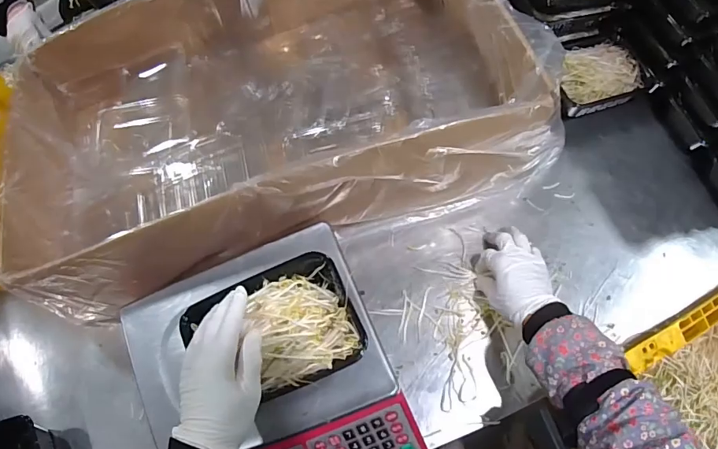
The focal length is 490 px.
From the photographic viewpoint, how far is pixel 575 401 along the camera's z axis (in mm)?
408

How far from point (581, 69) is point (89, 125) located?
2.816 feet

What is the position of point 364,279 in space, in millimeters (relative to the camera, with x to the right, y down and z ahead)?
(8, 76, 666)

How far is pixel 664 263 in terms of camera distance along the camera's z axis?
24.58 inches

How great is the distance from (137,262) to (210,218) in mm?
119

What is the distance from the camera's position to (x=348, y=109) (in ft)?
2.31

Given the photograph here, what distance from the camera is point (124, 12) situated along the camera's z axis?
661 mm

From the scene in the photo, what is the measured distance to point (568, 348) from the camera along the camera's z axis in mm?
431

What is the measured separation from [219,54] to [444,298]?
1.925 feet

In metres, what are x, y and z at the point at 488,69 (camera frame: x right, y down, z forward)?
(0.189, -0.233, 0.681)

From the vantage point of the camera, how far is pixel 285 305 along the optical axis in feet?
1.57

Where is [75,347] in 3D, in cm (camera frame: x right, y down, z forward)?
(-46.6, 19.2, 67.3)

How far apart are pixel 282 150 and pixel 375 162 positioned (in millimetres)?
208

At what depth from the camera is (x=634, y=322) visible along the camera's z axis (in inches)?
23.49

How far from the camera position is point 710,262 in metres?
0.61

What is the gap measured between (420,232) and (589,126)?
1.102 feet

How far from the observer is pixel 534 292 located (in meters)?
0.54

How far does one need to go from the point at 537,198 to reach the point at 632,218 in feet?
0.52
